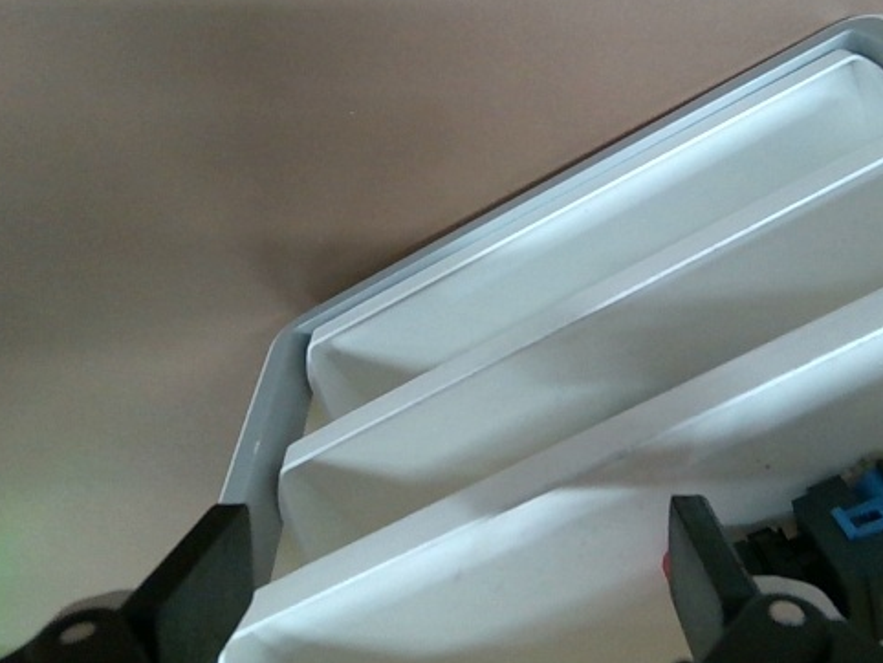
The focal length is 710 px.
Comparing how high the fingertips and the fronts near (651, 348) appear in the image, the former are lower.
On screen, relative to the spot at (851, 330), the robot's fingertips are lower.
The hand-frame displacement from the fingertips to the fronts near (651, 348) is 5.8 cm to the right, 2.1 cm up and 7.9 cm forward.
